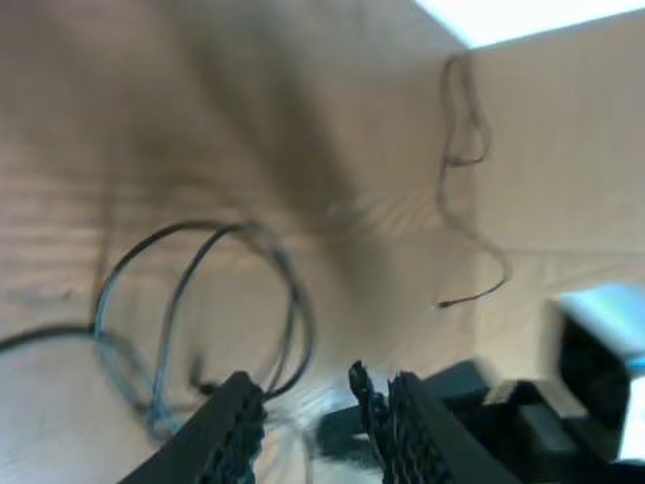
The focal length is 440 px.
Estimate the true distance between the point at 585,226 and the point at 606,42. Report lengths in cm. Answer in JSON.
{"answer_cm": 32.9}
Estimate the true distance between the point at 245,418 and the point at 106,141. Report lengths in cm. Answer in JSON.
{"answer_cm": 24.4}
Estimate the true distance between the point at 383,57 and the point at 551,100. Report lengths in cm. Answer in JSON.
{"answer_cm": 43.2}
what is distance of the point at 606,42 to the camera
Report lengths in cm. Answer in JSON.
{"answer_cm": 76.1}
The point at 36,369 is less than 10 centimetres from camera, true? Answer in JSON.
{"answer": false}
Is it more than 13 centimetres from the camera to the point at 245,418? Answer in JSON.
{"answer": false}
